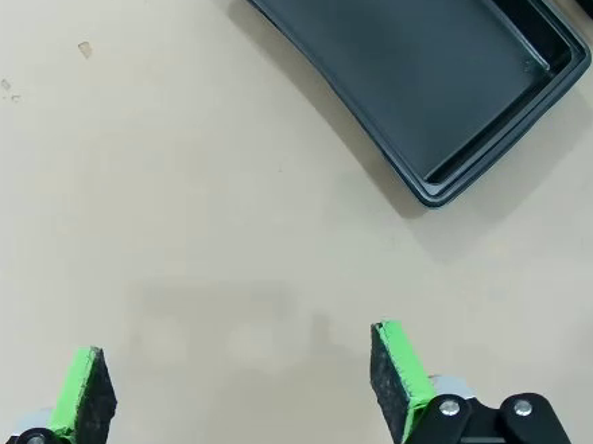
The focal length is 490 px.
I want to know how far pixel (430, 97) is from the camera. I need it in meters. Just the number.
0.258
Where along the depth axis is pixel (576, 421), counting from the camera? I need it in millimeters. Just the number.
242
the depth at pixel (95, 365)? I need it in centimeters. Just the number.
12.5
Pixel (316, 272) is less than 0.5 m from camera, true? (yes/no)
yes
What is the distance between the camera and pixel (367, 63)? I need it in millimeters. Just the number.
259
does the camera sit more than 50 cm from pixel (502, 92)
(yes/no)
no
